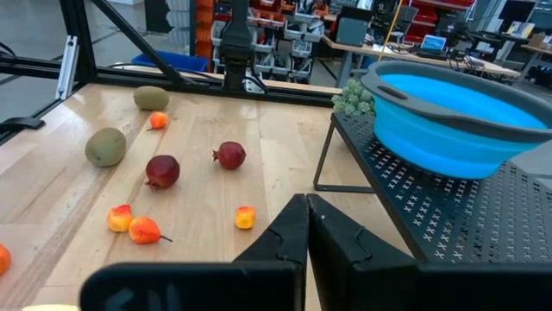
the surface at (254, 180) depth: 47 cm.
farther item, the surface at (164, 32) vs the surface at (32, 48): The surface at (164, 32).
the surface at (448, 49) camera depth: 261 cm.
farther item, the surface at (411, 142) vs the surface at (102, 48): The surface at (102, 48).
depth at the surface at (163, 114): 56 cm.
